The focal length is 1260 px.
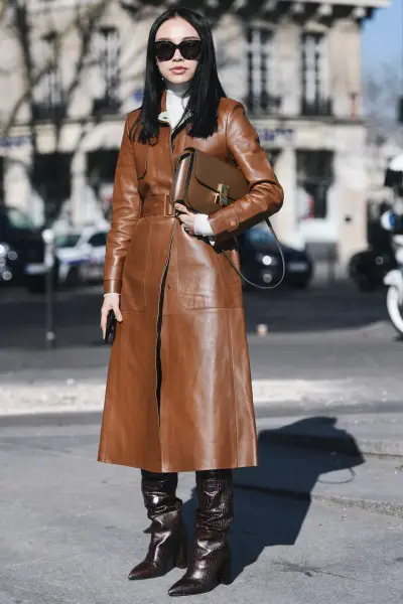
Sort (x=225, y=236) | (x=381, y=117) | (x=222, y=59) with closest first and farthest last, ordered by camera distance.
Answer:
(x=225, y=236) → (x=222, y=59) → (x=381, y=117)

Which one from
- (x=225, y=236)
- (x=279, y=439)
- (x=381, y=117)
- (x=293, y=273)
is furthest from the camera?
(x=381, y=117)

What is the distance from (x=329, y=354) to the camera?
1188 centimetres

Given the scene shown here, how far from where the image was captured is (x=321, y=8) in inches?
1694

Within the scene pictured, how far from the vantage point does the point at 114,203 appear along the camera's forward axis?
15.0ft

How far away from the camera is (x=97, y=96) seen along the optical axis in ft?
137

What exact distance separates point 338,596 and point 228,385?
793 millimetres

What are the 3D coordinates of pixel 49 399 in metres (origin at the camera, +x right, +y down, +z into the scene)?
(-1.09, 0.70, 9.10)

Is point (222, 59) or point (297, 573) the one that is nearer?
point (297, 573)

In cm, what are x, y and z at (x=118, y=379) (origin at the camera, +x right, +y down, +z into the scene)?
(-29, 27, 446)

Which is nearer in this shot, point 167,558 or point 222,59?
point 167,558

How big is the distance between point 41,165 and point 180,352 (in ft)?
124

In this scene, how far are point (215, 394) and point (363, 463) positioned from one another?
2.26 meters

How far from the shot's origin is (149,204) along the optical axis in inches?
175

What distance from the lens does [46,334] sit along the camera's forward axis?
14797mm

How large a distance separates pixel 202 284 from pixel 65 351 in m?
8.61

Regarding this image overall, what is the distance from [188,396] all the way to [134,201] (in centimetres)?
74

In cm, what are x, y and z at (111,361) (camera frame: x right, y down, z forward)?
(-32, 21, 450)

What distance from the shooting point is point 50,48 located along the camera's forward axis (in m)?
41.3

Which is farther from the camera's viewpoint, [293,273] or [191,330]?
[293,273]

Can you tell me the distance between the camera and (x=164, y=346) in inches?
171

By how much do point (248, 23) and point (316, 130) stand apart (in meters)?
4.26

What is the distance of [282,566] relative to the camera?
15.2 feet
